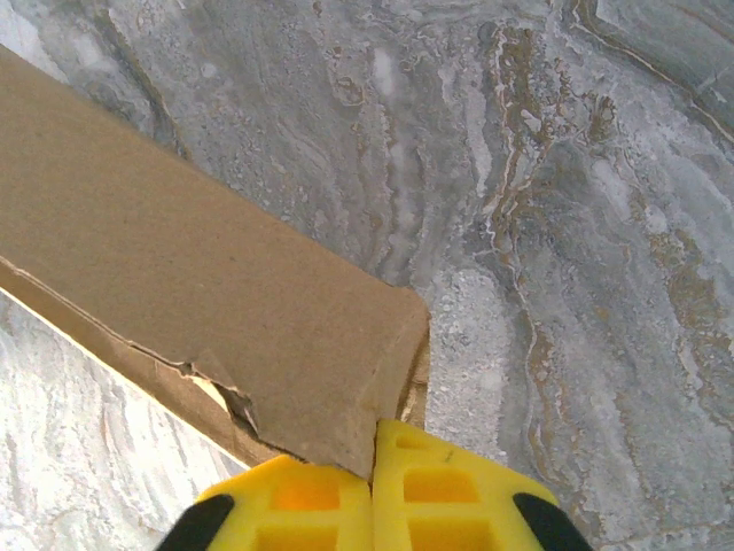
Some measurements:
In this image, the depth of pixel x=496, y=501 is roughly 6.1 cm.
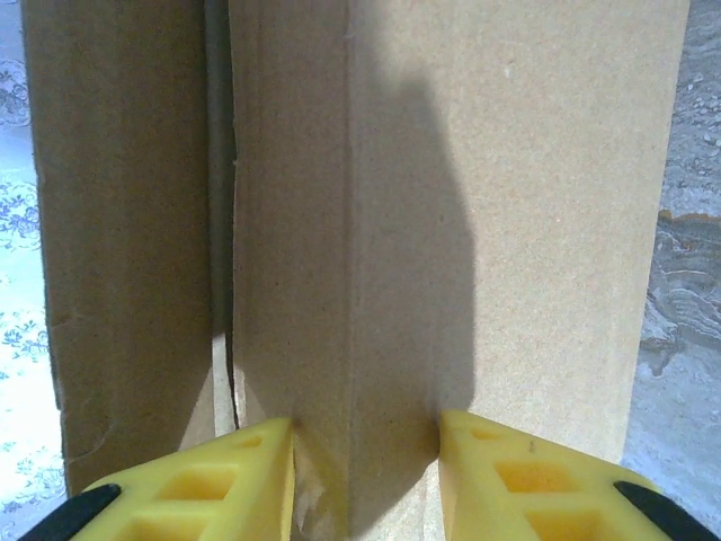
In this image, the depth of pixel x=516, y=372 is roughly 11.0 cm.
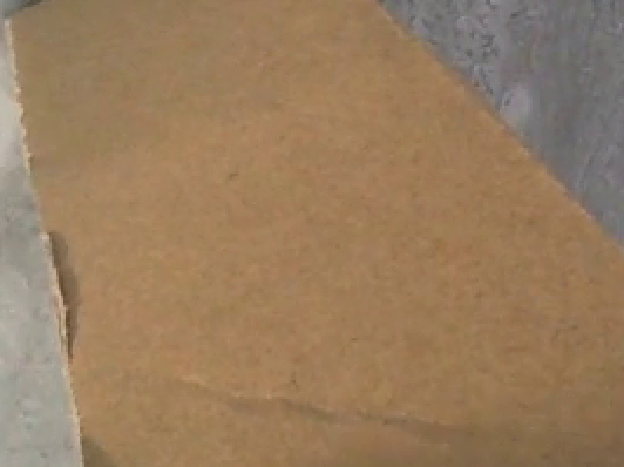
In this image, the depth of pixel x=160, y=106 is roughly 12.6 cm.
